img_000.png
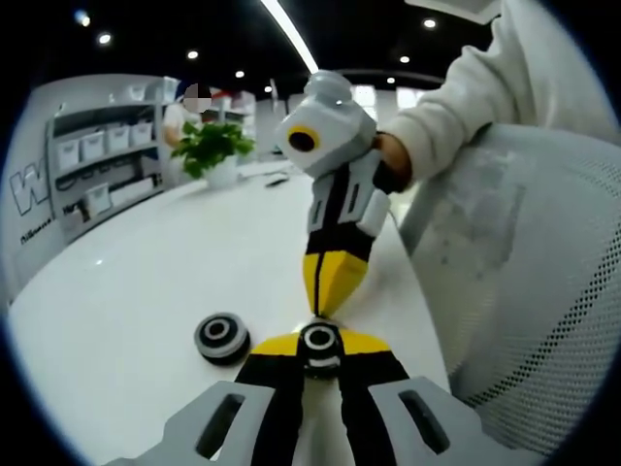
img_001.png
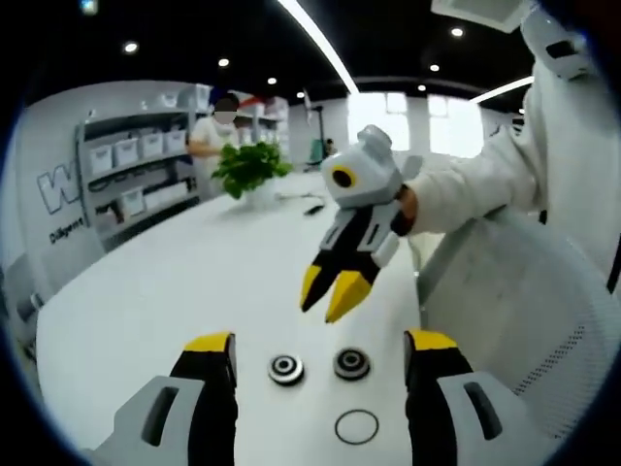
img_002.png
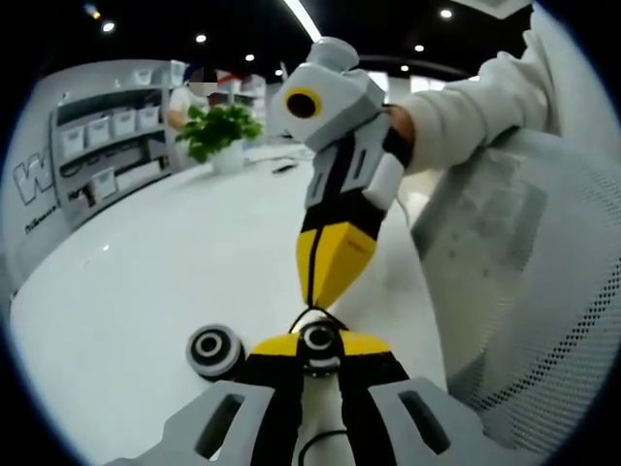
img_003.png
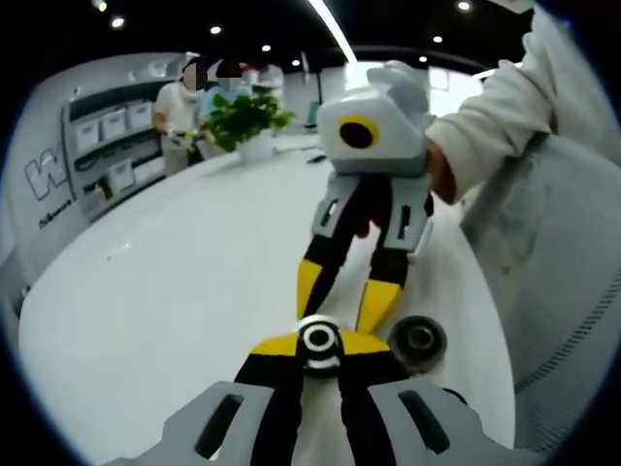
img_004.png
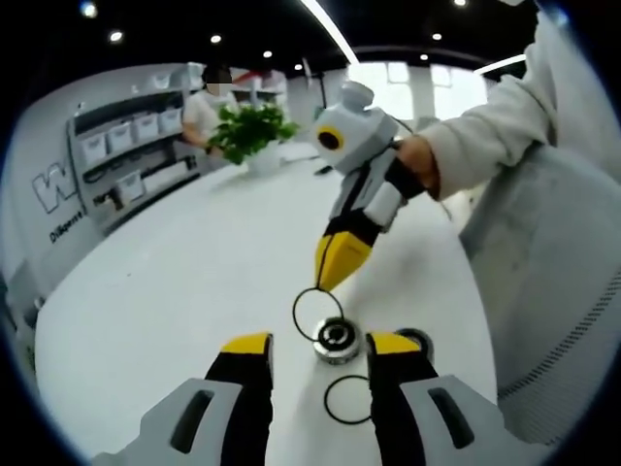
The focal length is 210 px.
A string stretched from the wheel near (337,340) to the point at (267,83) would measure 446.7 centimeters.
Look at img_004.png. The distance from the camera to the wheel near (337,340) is 15.1 centimeters.
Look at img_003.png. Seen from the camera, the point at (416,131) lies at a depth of 11.3 centimeters.
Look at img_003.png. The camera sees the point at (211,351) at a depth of 12.9 centimeters.
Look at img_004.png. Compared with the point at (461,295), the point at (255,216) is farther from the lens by 25.0 centimeters.
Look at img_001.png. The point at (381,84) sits 393.7 centimeters from the camera.
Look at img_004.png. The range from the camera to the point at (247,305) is 22.1 centimeters.
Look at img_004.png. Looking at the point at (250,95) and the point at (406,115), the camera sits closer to the point at (250,95).
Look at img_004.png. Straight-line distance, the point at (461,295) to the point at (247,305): 24.4 centimeters.
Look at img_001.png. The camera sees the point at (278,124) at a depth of 393.3 centimeters.
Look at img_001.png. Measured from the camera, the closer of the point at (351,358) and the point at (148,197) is the point at (351,358).
